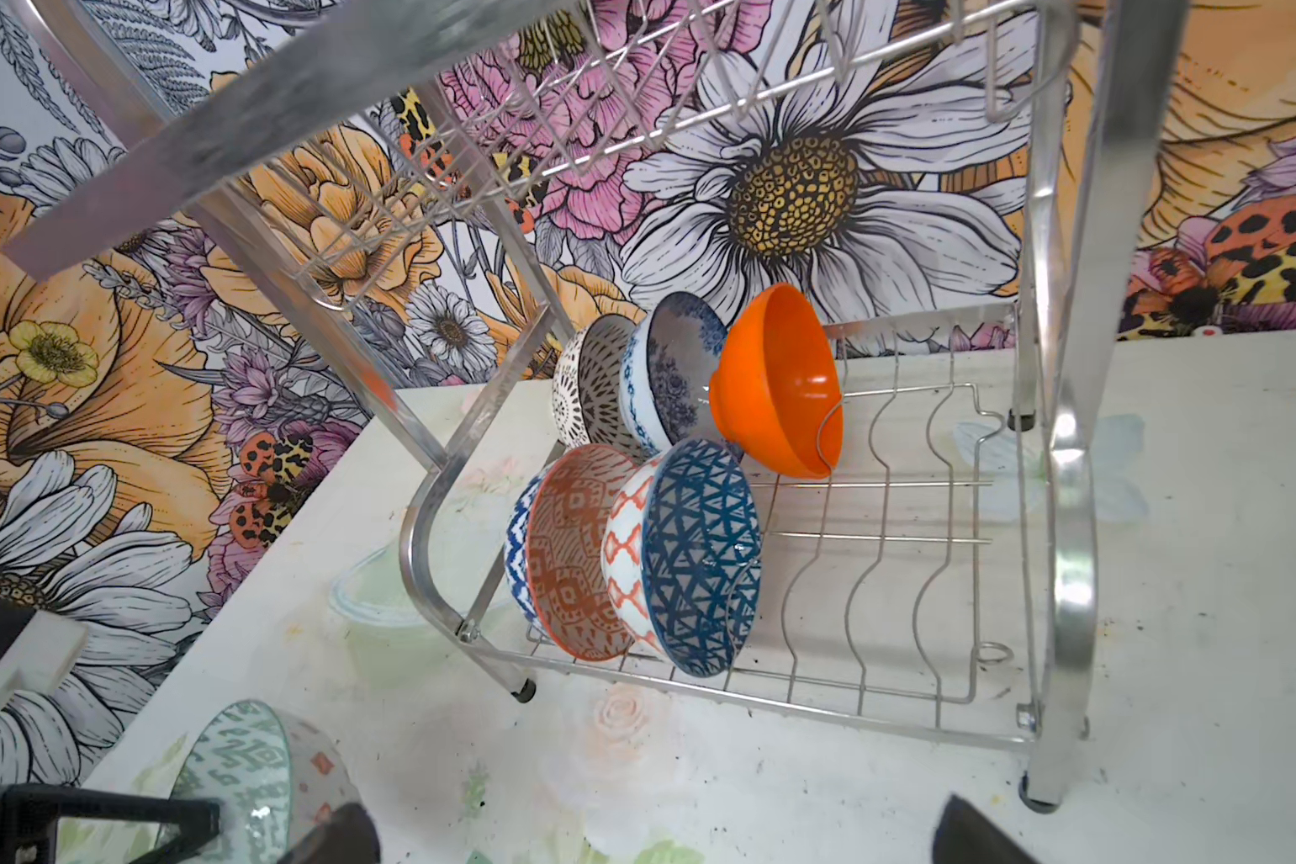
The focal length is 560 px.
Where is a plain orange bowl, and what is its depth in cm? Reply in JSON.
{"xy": [764, 398], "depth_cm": 30.5}
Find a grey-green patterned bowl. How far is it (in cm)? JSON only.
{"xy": [266, 765], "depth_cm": 28.1}
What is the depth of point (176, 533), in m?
0.649
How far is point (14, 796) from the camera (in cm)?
23.3
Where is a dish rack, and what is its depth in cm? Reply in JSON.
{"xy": [882, 531], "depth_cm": 37.2}
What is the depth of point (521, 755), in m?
0.382
